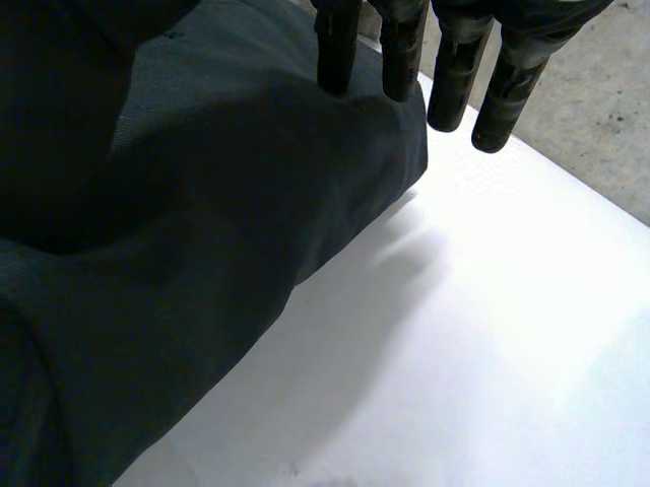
[request] How much farther off is the spot at pixel [595, 189] than the spot at pixel [611, 403]? Tell me briefly.
[reply] Close to 0.296 metres.
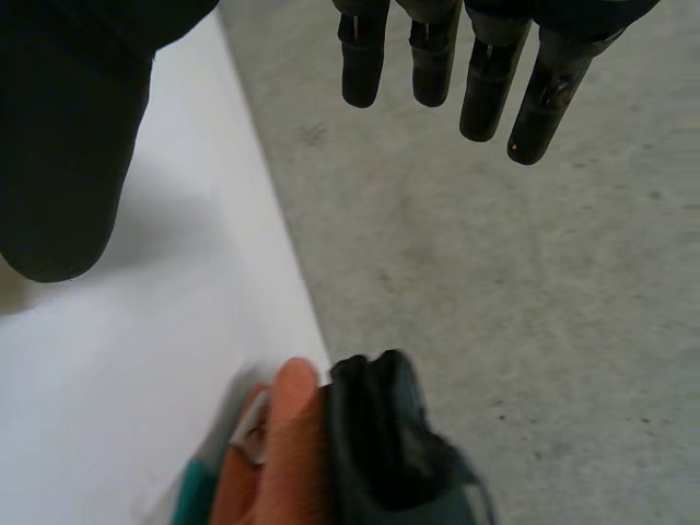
[request] How much farther off is the spot at pixel [263, 33] than the spot at pixel [168, 272]? Tell me briefly.
[reply] Close to 0.251 metres.
